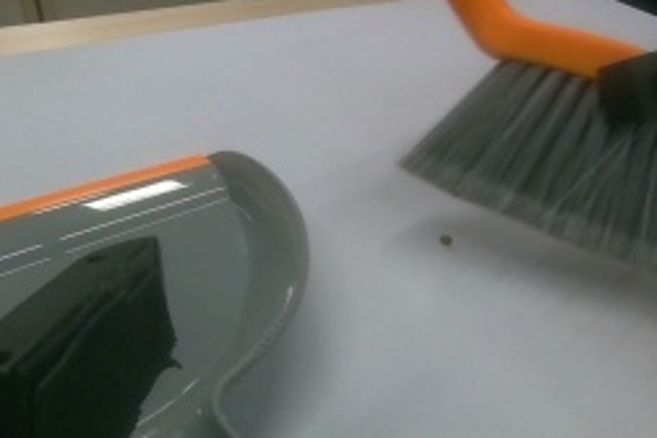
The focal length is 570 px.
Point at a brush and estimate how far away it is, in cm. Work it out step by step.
Pixel: (624, 186)
Edge pixels: (487, 207), (597, 36)
Size in the image = √((597 - 487)² + (207 - 36)²) = 203 px
Actual size ≈ 7.7 cm
Distance = focal length · actual size / size in the image = 570 · 7.7 / 203 = 21.6 cm
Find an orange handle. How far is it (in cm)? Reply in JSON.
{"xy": [517, 37], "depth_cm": 22.0}
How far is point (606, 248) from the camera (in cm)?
21.6
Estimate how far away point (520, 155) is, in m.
0.225
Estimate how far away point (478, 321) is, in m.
0.222
